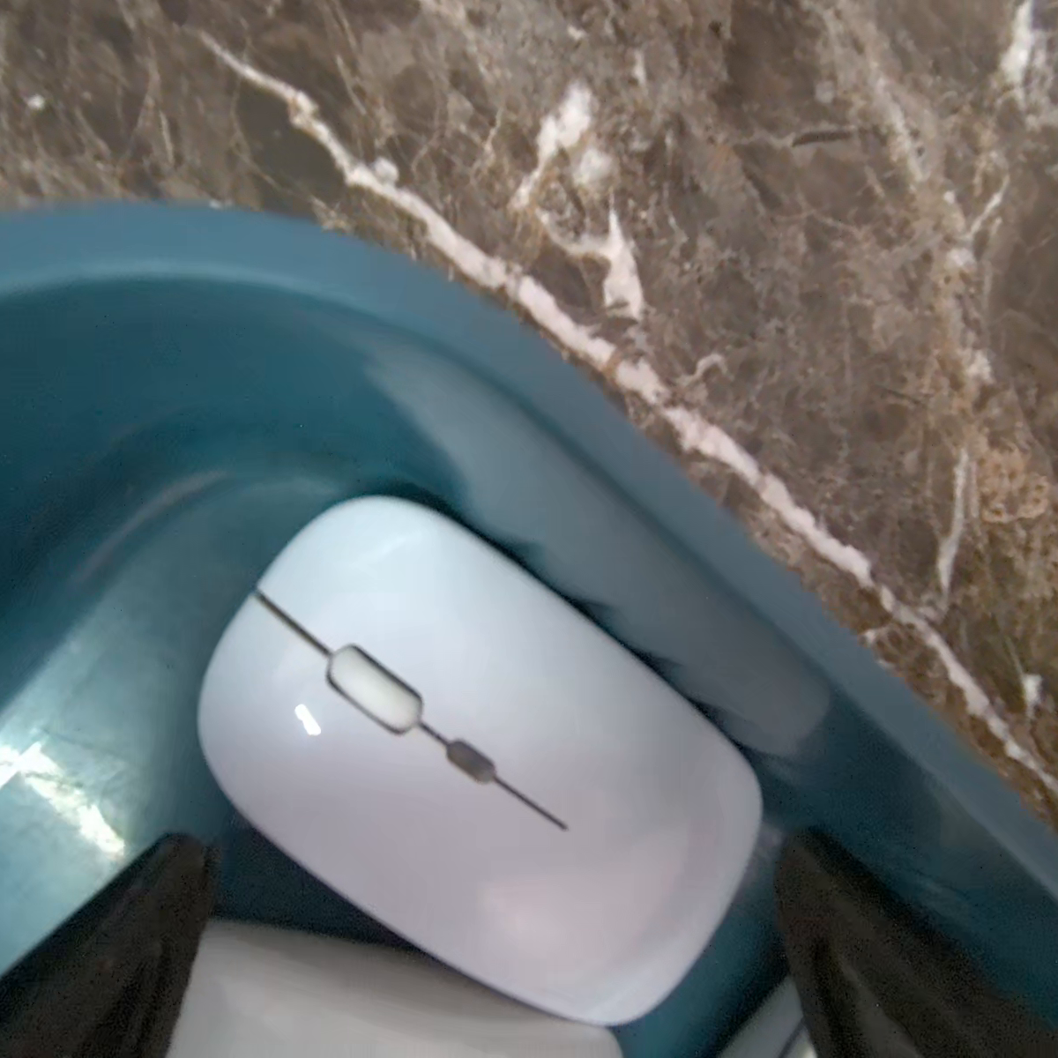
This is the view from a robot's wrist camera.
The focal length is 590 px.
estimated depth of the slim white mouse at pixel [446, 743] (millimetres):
93
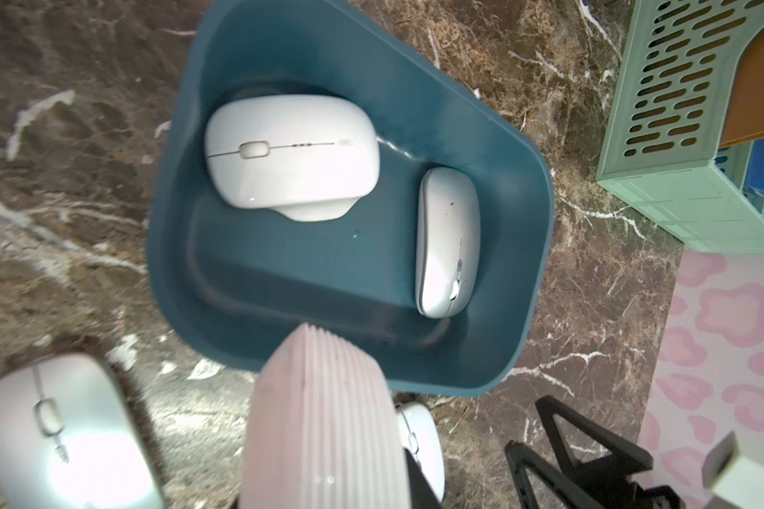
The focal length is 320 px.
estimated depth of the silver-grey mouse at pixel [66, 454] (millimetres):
155
